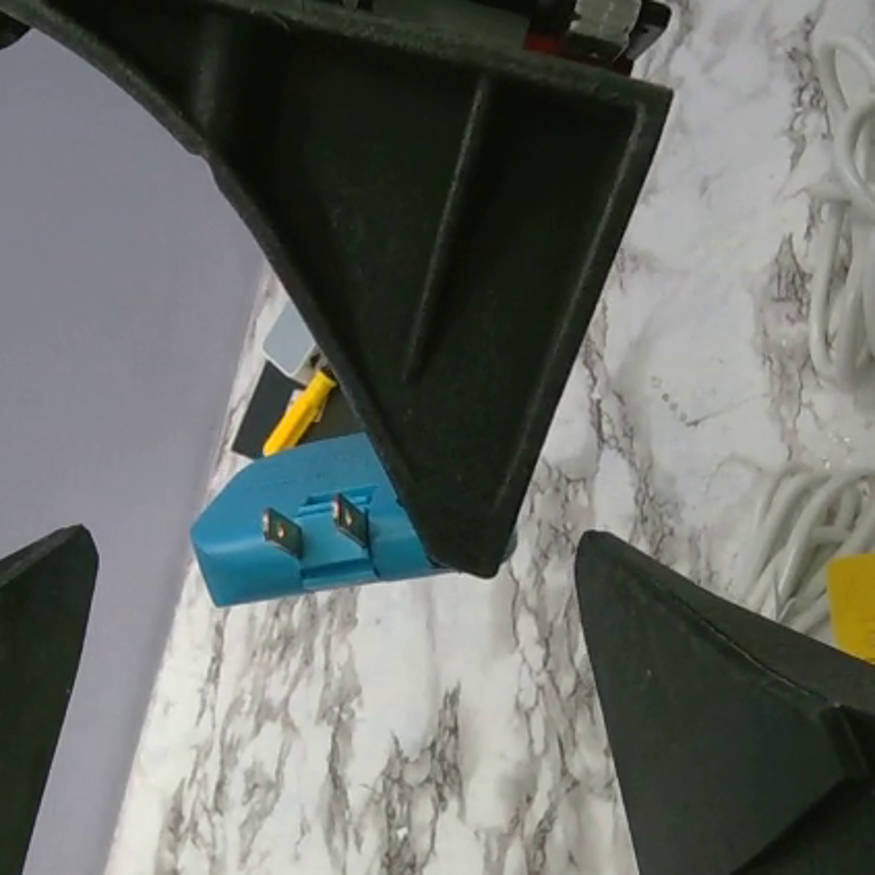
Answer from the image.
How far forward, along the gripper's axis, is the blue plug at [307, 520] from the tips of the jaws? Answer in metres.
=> ~0.007 metres
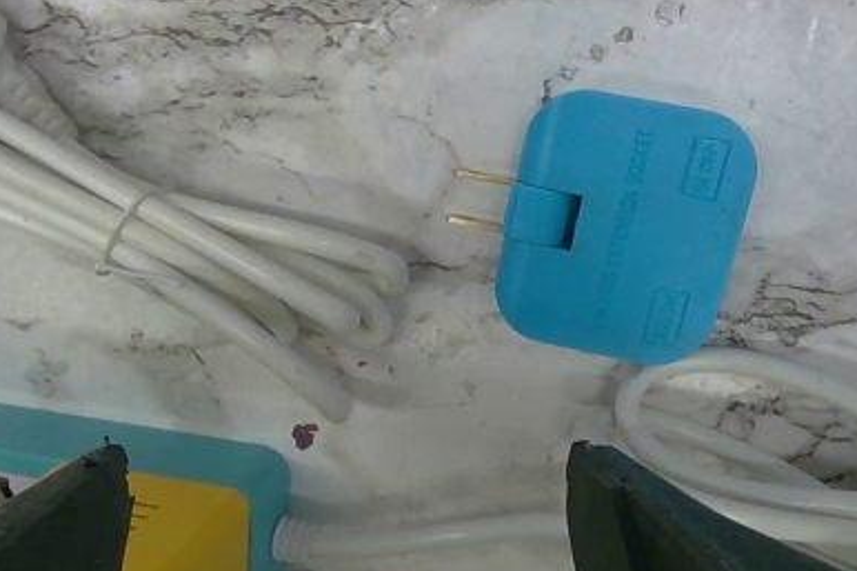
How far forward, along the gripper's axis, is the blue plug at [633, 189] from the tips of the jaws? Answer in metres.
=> ~0.087 metres
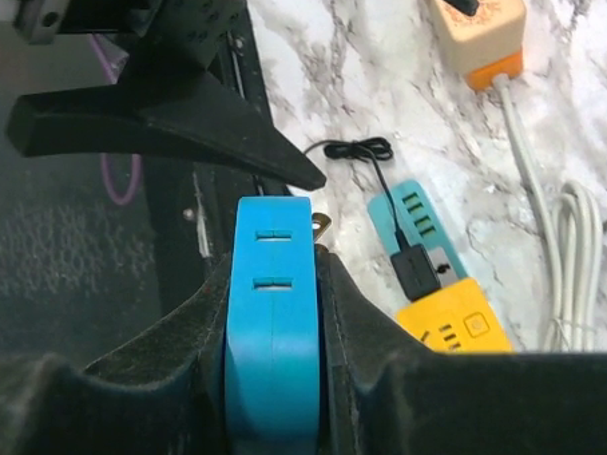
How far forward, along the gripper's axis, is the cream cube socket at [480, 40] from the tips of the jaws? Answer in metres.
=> ~0.256 metres
